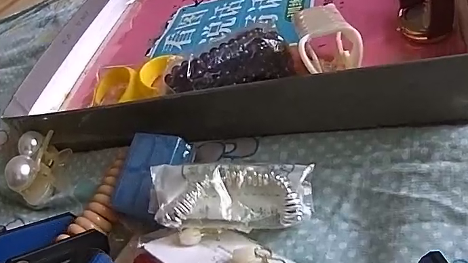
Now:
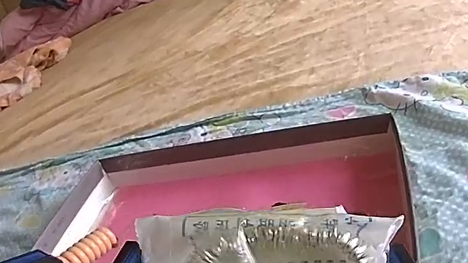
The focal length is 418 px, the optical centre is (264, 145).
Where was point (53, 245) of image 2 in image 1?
[77, 37]
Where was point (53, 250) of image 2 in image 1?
[77, 42]
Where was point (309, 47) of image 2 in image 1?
out of view
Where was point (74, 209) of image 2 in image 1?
[98, 5]
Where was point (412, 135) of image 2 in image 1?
out of view
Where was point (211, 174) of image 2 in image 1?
out of view
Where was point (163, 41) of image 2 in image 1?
out of view
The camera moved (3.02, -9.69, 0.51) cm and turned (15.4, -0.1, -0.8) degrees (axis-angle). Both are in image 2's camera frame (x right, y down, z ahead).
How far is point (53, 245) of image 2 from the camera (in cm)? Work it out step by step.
In image 1: (77, 37)
Lens distortion: too large to triangulate
Depth ≈ 33.8 cm
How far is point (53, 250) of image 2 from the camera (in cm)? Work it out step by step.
In image 1: (77, 42)
Lens distortion: too large to triangulate
Depth ≈ 33.6 cm
